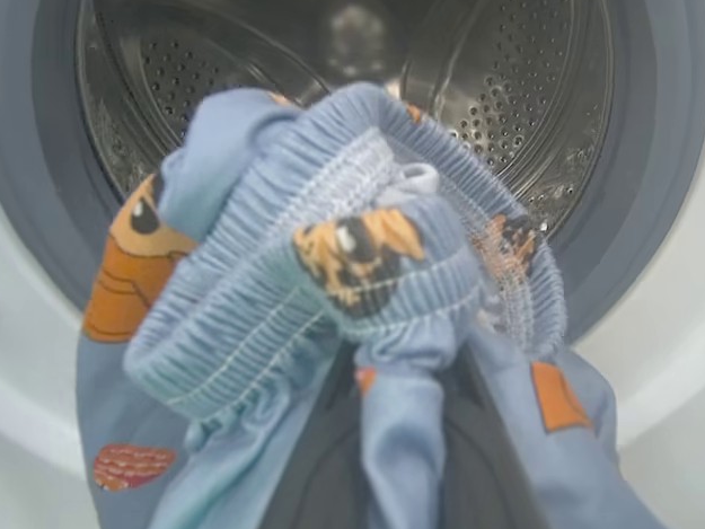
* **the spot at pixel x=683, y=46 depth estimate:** 20 centimetres
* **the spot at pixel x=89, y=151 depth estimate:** 27 centimetres
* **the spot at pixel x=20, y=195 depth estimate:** 25 centimetres
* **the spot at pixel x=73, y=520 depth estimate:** 35 centimetres
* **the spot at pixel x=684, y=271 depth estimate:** 27 centimetres
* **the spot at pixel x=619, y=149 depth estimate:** 25 centimetres
